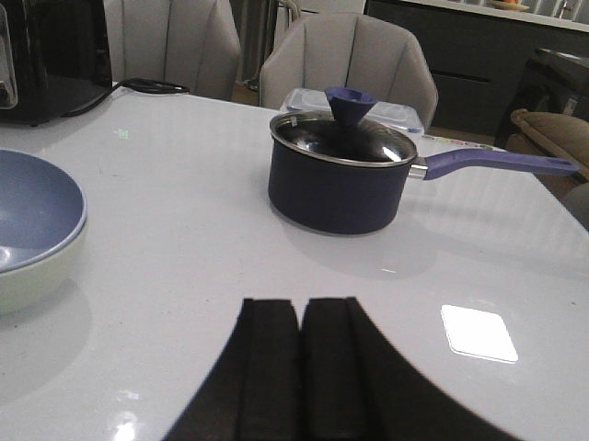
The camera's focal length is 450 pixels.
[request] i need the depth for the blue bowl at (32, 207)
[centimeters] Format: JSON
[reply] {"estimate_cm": 38.4}
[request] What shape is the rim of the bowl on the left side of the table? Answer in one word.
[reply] Round
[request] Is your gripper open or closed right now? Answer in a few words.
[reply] It is closed.
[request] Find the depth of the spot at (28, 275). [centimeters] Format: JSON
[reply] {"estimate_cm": 29.8}
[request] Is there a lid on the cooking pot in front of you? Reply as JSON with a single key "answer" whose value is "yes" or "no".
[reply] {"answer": "yes"}
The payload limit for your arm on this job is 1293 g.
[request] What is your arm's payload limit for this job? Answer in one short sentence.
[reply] My arm's payload limit is 1293 g.
